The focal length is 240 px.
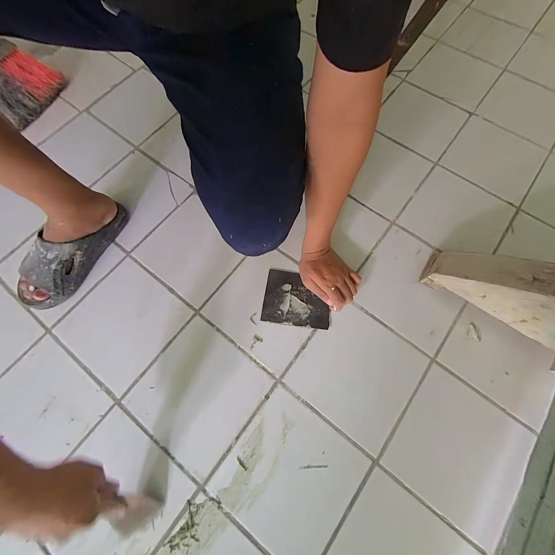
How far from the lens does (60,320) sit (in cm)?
50.1

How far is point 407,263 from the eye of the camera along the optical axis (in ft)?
1.767

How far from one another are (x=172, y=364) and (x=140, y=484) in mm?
196

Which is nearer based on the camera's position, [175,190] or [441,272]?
[441,272]

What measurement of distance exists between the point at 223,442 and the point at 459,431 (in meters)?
0.434

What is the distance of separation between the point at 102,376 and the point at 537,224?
1140 millimetres

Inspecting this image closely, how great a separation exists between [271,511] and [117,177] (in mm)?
800

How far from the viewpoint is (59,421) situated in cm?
44.6

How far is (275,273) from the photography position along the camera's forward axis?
20.98 inches

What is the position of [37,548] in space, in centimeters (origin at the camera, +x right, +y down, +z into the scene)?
(-39.1, 44.0, 39.6)

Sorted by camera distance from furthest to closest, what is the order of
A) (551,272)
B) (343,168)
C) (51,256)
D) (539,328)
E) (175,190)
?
(175,190), (51,256), (539,328), (551,272), (343,168)

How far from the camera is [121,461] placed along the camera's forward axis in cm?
42.6

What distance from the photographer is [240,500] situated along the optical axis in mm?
414

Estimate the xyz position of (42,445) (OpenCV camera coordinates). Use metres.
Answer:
(-0.410, 0.293, 0.425)

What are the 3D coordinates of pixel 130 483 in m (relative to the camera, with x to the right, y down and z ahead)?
(-0.250, 0.351, 0.415)

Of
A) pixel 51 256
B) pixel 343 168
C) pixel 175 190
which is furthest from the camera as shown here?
pixel 175 190

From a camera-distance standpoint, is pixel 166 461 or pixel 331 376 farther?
pixel 331 376

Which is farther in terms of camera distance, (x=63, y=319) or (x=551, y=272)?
(x=63, y=319)

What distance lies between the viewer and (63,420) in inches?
17.64

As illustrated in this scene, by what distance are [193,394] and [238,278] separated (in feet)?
0.800

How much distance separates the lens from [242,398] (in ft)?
1.524

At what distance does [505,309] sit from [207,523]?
63.2cm

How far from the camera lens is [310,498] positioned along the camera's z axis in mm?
414
